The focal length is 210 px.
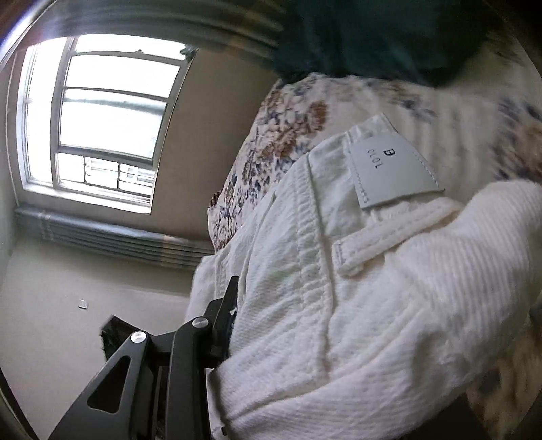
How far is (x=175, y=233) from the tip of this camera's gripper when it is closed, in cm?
182.8

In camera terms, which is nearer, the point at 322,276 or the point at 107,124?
the point at 322,276

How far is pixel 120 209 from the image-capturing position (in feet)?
4.78

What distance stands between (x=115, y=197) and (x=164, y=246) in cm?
66.0

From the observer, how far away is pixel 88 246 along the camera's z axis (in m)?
1.44

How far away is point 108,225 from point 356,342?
2.05 metres

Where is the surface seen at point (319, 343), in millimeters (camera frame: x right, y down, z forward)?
(19, 39, 66)

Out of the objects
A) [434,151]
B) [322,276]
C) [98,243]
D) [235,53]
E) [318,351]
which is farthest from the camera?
[98,243]

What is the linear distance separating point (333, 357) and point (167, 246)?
188.1 cm

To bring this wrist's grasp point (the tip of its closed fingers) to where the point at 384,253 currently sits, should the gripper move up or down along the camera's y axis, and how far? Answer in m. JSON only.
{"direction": "up", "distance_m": 0.027}

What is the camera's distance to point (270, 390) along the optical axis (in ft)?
0.18

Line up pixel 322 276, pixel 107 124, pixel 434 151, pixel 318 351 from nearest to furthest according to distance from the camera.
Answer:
pixel 318 351 < pixel 322 276 < pixel 434 151 < pixel 107 124

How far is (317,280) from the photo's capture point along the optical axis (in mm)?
87

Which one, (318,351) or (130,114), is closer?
(318,351)

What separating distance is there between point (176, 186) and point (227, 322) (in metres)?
1.51

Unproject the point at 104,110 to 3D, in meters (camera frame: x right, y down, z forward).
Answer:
(-1.114, -0.839, 0.935)

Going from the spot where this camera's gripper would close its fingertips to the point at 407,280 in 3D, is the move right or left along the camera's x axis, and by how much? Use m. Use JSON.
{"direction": "right", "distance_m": 0.056}

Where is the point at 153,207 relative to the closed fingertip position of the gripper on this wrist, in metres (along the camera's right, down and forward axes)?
(-0.905, -0.229, 1.378)

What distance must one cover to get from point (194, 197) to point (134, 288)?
3.463ft

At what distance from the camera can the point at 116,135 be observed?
3.670ft

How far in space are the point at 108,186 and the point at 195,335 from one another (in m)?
2.02

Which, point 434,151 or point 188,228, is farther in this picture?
point 188,228

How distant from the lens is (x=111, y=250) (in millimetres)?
1560

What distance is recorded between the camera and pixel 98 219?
58.38 inches

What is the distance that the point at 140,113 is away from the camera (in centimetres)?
106.0

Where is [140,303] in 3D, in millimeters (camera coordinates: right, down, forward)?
(-1136, 643, 1576)

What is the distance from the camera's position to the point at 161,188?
1.39 m
